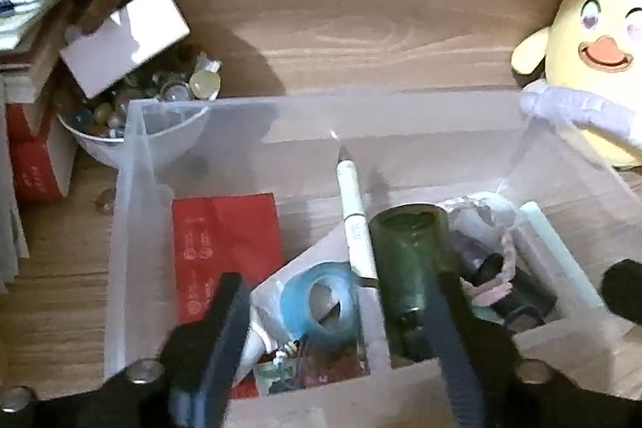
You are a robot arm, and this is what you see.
> If a lamp at the camera lit two equally pale objects, which would get less light, the plush or the tape roll?
the plush
> If this photo were flipped top-to-bottom, on which side of centre would the plush be: right or left?
right
> If the camera image is displayed rotated a half-turn, which side, right or left, would the tape roll be on relative to the plush?
right
> To bring the camera into contact with one of the plush or the tape roll, which needs less travel?
the tape roll
